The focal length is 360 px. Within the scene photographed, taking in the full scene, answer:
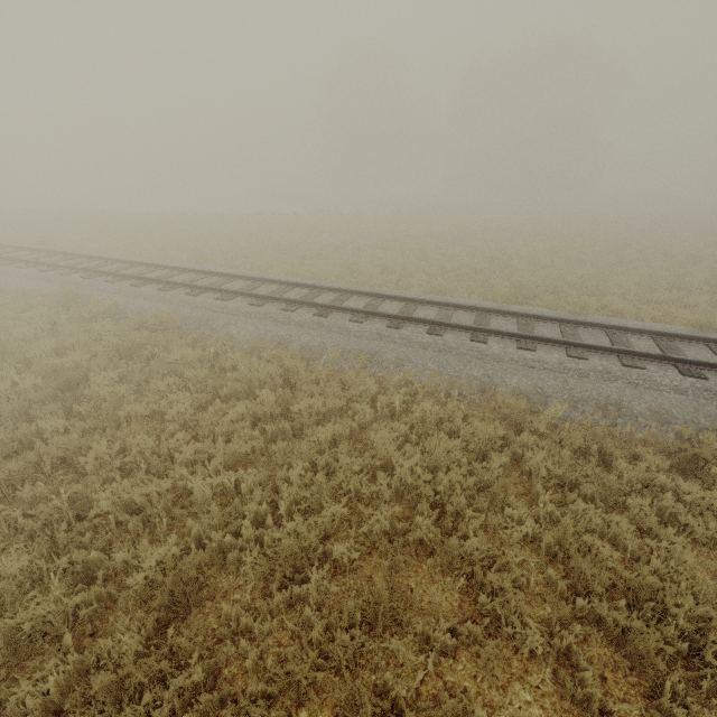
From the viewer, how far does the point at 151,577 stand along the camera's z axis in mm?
4004

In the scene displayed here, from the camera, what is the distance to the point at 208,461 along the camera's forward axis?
6062 mm

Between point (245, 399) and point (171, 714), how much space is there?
507 cm

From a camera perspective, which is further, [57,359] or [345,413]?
[57,359]

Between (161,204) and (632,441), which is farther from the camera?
(161,204)

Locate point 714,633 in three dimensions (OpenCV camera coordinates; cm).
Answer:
(344, 266, 346)

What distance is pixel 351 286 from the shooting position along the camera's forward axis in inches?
521

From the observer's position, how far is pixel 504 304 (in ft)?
39.2

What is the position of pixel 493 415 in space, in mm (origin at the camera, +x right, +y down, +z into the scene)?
(2695, 1129, 7156)

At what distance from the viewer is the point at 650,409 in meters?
6.78

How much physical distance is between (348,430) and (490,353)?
13.3ft

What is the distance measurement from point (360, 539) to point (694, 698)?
336cm

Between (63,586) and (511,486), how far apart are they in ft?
19.6

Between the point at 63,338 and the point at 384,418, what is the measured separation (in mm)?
8478

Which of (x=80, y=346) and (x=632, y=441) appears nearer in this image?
(x=632, y=441)

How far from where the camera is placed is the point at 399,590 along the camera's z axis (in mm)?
4031

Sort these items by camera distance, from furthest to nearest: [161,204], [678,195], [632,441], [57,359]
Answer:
[678,195] > [161,204] > [57,359] > [632,441]

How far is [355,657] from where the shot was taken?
11.9ft

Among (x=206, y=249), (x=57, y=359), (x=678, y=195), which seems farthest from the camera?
(x=678, y=195)

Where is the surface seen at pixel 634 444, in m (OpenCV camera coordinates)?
(4.99, 1.55, 6.48)
